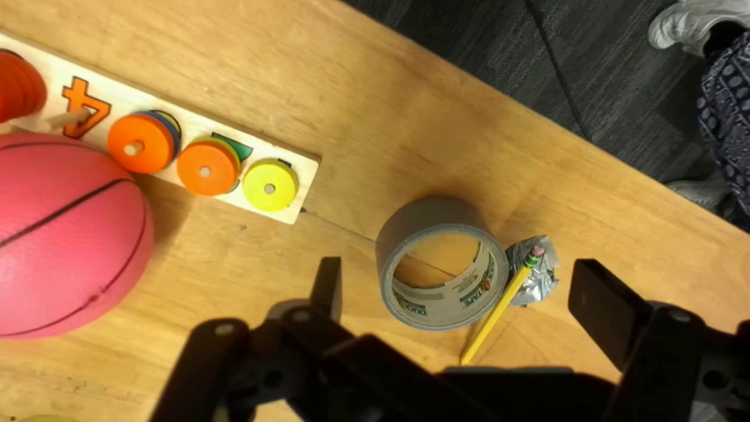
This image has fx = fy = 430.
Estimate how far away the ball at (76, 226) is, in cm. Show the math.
Physical size ≈ 10.5 cm
Opposite edges: (76, 141), (76, 327)
Apparent size = 327 - 141 = 186 px
Distance from the camera = focal length · physical size / apparent size = 430 · 10.5 / 186 = 24.3 cm
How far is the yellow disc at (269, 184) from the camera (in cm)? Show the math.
Physical size ≈ 3.6 cm
Opposite edges: (247, 171), (293, 200)
Apparent size = √((293 - 247)² + (200 - 171)²) = 54 px
Distance from the camera = focal length · physical size / apparent size = 430 · 3.6 / 54 = 28.7 cm
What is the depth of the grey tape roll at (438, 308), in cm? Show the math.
Physical size ≈ 10.0 cm
Opposite edges: (399, 210), (473, 321)
Apparent size = √((473 - 399)² + (321 - 210)²) = 133 px
Distance from the camera = focal length · physical size / apparent size = 430 · 10.0 / 133 = 32.3 cm
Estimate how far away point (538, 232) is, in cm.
35.3
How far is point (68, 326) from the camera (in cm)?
23.9
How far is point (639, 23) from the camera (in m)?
1.15
